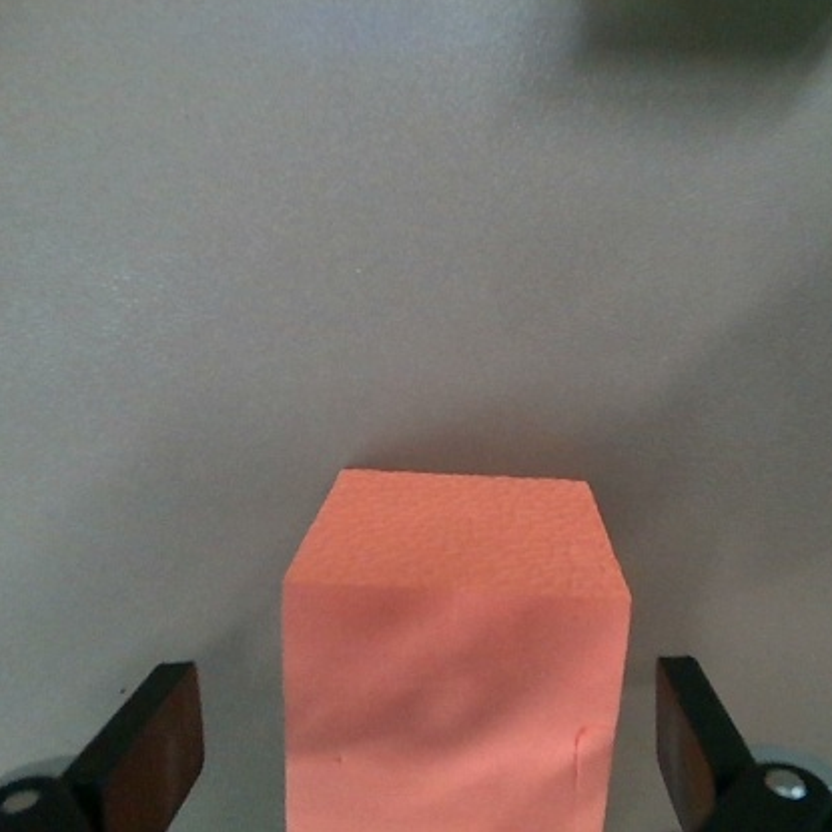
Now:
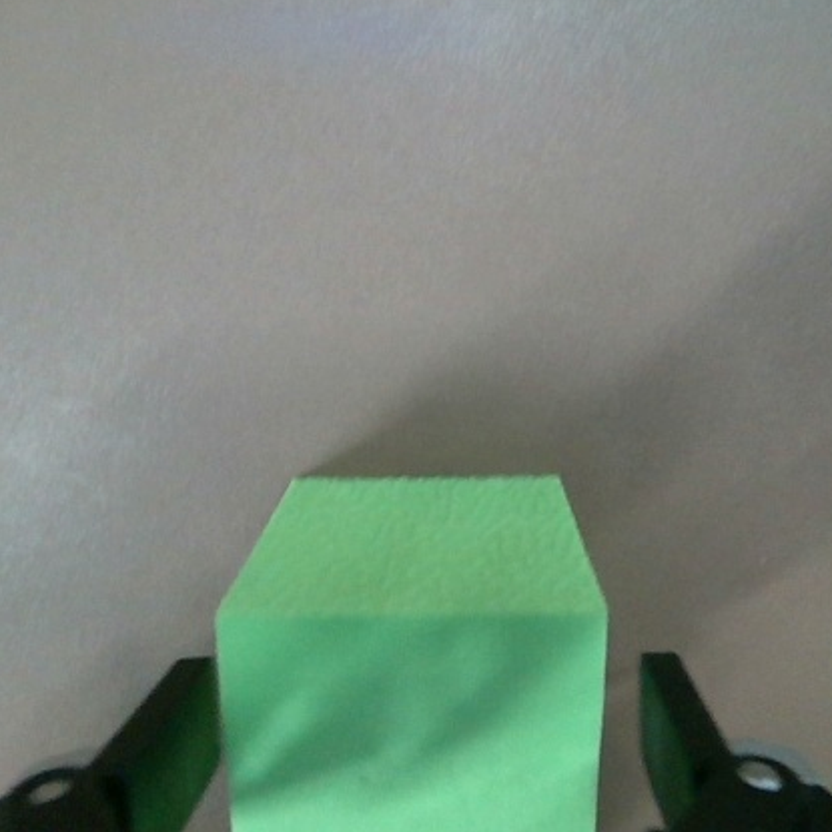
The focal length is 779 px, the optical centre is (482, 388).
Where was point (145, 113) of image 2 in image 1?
out of view
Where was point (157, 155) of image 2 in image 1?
out of view
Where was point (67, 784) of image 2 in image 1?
on the gripper
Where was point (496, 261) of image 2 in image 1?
out of view
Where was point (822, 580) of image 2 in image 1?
out of view
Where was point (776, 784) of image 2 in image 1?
on the gripper
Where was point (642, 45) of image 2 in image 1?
out of view
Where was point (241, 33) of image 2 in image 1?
out of view
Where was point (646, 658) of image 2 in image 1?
on the gripper
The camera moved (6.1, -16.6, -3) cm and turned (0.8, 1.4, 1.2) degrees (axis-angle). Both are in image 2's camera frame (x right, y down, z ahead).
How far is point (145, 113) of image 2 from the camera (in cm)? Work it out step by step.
Match in image 1: out of view, so can't triangulate
Estimated depth ≈ 15.4 cm
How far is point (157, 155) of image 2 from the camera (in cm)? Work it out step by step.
Match in image 1: out of view, so can't triangulate
Estimated depth ≈ 15.6 cm
